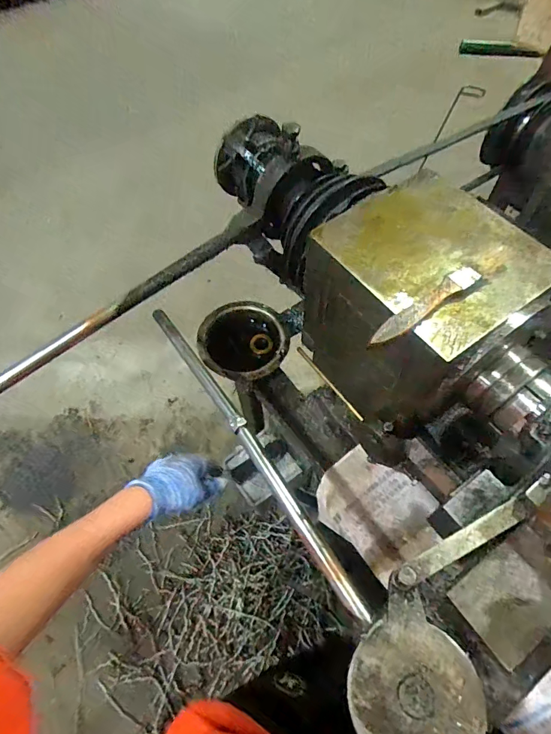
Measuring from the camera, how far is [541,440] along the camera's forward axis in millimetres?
445

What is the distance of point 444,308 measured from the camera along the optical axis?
33.8 cm

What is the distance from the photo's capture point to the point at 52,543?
400 millimetres

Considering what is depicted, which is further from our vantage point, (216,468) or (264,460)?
(216,468)

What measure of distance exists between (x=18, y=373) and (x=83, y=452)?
3.513ft

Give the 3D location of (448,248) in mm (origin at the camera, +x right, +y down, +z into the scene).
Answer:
(152, -105, 369)

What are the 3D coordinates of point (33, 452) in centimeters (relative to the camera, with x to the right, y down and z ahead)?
(-81.2, 28.6, 140.7)

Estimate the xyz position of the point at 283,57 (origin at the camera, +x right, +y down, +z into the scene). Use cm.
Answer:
(2.3, -89.9, 121.8)

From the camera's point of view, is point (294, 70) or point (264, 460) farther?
point (294, 70)

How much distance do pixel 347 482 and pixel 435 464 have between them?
0.471ft

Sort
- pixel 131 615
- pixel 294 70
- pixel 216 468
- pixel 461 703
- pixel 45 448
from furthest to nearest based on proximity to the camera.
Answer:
pixel 45 448, pixel 294 70, pixel 131 615, pixel 216 468, pixel 461 703

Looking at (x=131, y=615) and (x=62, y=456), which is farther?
(x=62, y=456)

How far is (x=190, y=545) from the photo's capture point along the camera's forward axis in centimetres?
121.5

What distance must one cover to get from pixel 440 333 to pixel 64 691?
4.394 ft

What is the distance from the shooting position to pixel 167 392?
1.49m

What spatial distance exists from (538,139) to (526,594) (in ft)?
1.88

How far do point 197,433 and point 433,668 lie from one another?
1160 millimetres

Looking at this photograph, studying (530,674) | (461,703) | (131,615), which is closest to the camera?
(461,703)

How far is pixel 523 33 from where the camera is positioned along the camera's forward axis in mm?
735

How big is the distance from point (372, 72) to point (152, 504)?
57.24 inches

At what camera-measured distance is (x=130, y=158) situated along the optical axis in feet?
3.28

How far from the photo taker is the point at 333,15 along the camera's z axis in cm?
119.8

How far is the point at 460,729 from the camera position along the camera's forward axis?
30.7 cm
